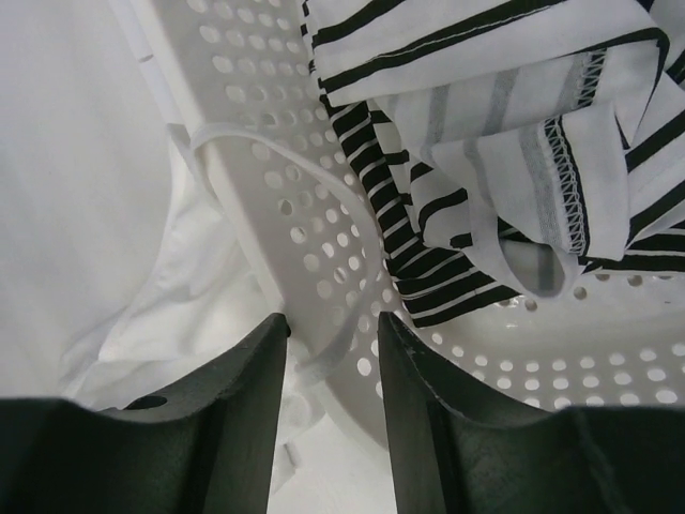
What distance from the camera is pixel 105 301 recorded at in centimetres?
32.2

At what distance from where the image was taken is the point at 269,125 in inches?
6.40

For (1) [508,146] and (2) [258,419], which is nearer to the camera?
(2) [258,419]

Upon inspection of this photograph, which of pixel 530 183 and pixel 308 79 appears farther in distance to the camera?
pixel 308 79

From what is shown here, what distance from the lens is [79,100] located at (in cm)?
27.6

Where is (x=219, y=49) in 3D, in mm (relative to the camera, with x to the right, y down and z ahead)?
(-46, -80, 157)

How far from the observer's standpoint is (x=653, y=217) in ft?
0.45

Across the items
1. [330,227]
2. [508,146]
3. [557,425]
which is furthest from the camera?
[330,227]

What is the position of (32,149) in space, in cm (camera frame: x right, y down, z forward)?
(-23.0, -8.3, 30.8)

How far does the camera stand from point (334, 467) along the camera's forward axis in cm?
27.6

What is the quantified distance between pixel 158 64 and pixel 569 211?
5.83 inches

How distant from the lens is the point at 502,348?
0.20 metres

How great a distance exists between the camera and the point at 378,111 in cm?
17.1

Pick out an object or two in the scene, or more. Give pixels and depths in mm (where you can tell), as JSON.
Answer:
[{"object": "striped garment", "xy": [503, 119]}, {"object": "white basket", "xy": [247, 140], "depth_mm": 152}]

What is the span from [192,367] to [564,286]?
0.24 meters

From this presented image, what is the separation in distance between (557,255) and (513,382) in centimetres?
7.0

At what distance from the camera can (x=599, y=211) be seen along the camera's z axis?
0.13m

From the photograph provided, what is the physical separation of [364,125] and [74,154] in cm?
22.7
